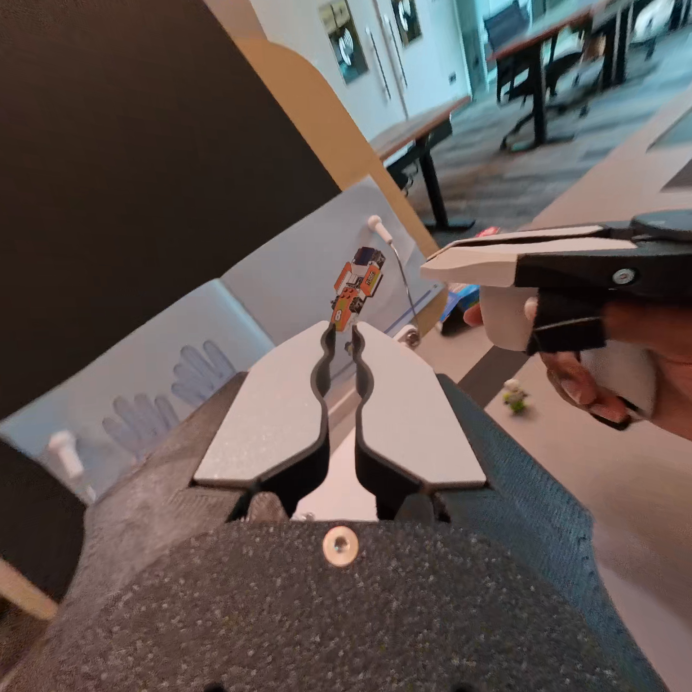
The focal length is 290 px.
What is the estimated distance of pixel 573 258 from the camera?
0.117 m

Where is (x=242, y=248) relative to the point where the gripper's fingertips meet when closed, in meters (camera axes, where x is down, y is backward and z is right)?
(-0.053, -0.041, -0.065)

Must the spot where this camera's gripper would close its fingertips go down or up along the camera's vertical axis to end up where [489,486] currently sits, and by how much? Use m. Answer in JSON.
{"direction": "down", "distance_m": 0.040}

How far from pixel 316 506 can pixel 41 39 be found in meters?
0.410

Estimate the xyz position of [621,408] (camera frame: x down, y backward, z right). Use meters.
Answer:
(0.035, -0.162, 0.153)

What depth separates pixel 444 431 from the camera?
2.97 inches

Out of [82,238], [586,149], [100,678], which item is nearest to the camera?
[100,678]

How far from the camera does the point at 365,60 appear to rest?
13.320ft

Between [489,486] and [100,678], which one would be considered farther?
[489,486]

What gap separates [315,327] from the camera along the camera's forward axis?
119 millimetres

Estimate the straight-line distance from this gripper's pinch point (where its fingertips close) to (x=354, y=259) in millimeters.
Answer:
83

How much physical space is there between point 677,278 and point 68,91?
299 millimetres

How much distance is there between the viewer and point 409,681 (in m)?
0.036

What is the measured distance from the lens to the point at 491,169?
2.694 meters

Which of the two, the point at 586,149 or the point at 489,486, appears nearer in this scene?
the point at 489,486

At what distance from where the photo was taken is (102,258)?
0.532 ft

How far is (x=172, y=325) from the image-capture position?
169 millimetres

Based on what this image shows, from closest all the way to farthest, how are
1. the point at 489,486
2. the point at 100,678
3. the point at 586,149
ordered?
the point at 100,678 → the point at 489,486 → the point at 586,149

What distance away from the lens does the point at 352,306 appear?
0.204 metres

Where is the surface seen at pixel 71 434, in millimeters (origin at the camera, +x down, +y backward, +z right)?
(47, -155, -147)

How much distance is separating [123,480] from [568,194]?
797 millimetres

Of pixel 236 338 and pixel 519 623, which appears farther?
pixel 236 338

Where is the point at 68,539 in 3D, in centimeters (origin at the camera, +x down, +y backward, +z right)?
(10.5, -15.7, -15.0)

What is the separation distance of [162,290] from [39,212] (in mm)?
69

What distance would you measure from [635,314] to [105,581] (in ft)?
0.630

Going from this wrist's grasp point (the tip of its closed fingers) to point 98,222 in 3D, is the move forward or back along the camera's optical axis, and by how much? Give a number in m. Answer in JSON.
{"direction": "forward", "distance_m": 0.019}

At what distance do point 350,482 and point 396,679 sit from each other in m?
0.314
